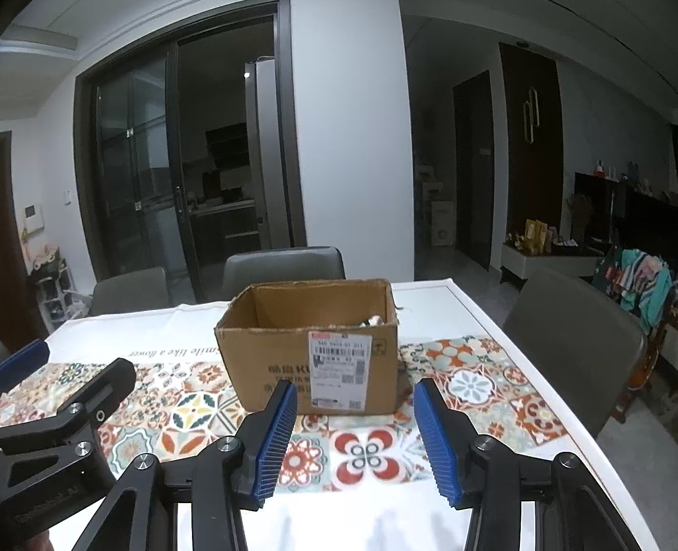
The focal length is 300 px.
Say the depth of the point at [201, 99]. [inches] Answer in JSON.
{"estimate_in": 117}
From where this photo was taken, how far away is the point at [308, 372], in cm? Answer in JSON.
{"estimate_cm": 36}
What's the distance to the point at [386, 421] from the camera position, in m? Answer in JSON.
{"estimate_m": 0.37}
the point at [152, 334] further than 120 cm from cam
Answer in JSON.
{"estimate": false}
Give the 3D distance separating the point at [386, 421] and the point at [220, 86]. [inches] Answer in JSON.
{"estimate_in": 154}
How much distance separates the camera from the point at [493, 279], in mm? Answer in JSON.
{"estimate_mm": 2586}
